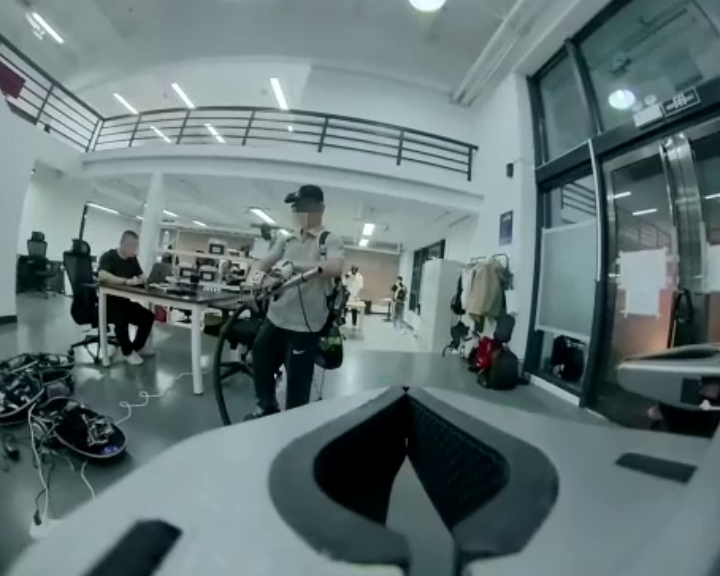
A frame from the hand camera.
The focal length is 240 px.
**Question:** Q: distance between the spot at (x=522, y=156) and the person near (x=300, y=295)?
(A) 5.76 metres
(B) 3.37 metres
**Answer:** (B)

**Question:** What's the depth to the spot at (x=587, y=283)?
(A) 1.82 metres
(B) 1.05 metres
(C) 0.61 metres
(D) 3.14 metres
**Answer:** (A)

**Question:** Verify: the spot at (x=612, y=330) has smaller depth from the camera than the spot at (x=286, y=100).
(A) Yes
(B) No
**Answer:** (A)

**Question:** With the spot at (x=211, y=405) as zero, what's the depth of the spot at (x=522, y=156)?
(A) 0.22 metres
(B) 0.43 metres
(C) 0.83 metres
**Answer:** (C)

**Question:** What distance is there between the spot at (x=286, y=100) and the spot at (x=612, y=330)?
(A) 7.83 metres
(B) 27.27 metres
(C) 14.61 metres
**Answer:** (A)

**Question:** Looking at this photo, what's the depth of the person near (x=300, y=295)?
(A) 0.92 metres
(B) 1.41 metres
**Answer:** (B)

